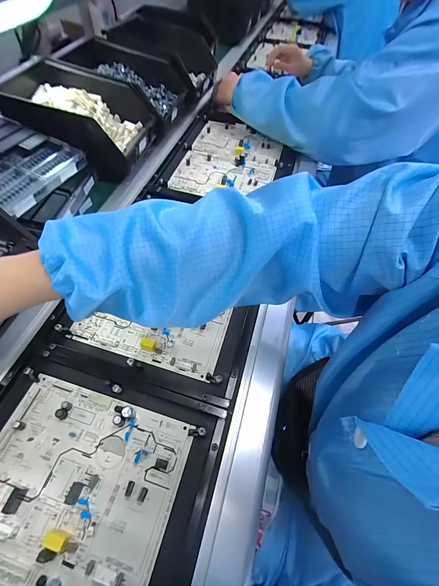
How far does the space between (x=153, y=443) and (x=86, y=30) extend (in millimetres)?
1099

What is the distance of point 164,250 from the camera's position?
244 millimetres

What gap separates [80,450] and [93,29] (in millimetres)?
1083

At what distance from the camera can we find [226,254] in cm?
25.9

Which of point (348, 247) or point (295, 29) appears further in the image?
point (295, 29)

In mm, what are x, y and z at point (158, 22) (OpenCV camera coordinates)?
(-146, -640, 658)

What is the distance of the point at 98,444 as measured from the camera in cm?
29.9

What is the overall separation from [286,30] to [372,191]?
137.6 centimetres

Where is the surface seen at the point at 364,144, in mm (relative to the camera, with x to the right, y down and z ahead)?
(282, -291, 556)

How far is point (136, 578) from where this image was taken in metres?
0.245

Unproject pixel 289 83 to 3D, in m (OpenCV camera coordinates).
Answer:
(0.140, -0.419, 0.565)

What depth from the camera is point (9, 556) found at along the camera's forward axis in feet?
0.807

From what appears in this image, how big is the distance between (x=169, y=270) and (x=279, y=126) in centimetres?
51.2

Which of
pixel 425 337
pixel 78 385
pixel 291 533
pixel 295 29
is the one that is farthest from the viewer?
pixel 295 29

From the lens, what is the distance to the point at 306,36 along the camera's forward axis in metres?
1.112

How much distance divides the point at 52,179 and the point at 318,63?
81.1 cm

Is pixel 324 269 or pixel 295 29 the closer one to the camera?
pixel 324 269

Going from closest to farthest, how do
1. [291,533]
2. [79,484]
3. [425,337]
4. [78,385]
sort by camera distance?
1. [425,337]
2. [79,484]
3. [78,385]
4. [291,533]

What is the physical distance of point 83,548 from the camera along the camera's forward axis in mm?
253

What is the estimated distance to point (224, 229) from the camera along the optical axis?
0.253 metres

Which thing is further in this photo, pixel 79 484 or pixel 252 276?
pixel 79 484

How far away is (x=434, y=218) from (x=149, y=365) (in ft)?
1.039

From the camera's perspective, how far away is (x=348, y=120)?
1.709 feet
